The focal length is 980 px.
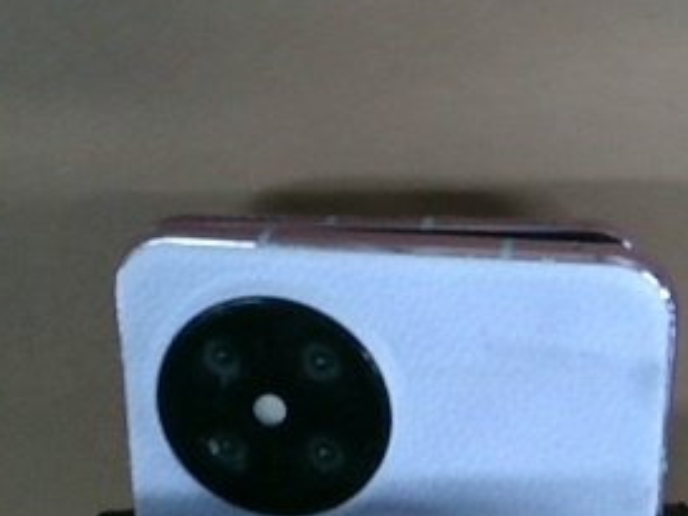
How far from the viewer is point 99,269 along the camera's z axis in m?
0.178

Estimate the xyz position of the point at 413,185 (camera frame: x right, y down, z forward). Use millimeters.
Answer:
(12, -12, 162)

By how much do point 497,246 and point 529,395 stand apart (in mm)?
20

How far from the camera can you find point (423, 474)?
0.433 ft

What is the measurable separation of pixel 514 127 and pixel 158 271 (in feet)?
0.202

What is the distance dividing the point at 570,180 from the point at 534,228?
0.030m

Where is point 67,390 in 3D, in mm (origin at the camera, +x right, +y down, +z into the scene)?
(-50, 24, 188)

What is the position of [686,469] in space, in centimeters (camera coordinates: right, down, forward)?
(6.2, 3.8, 17.5)

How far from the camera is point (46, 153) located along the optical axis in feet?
0.563

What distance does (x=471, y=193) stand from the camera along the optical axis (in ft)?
0.528

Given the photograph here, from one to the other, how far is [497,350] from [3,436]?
0.111m

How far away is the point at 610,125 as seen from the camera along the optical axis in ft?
0.504

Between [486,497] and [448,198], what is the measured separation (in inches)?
2.03

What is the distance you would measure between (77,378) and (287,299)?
7.4 cm

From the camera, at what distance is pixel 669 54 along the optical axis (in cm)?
14.7

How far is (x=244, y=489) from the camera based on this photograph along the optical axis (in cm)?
13.8

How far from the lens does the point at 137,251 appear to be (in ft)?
0.433

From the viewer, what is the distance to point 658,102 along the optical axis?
0.151 meters
